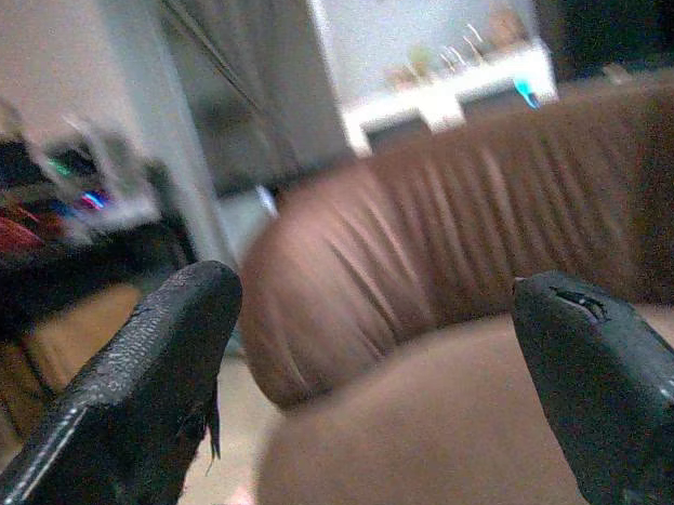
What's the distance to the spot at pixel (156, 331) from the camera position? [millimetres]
Its depth is about 68 millimeters.

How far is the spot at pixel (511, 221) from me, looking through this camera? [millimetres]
I'd estimate 735 millimeters.

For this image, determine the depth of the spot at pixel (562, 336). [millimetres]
Looks like 79 millimeters.

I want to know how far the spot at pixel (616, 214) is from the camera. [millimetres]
About 667 millimeters.

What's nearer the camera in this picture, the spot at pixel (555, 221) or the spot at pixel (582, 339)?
That's the spot at pixel (582, 339).

